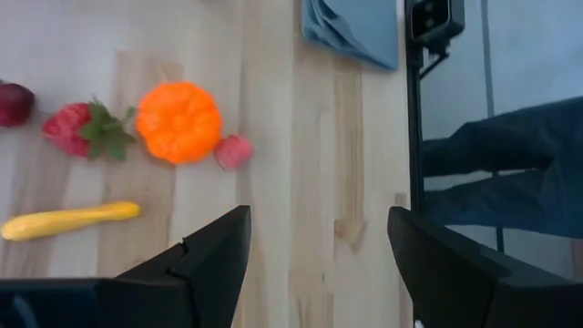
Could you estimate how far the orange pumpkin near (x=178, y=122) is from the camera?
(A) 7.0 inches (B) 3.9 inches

(A) 7.0 inches

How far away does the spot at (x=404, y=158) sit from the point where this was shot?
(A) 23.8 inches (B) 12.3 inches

(B) 12.3 inches

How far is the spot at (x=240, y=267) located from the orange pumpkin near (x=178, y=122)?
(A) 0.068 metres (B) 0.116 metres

(B) 0.116 metres

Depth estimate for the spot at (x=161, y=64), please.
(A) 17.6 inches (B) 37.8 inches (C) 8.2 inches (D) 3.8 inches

(C) 8.2 inches

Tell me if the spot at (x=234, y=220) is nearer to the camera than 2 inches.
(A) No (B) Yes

(A) No

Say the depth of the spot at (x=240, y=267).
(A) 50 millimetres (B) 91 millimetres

(B) 91 millimetres

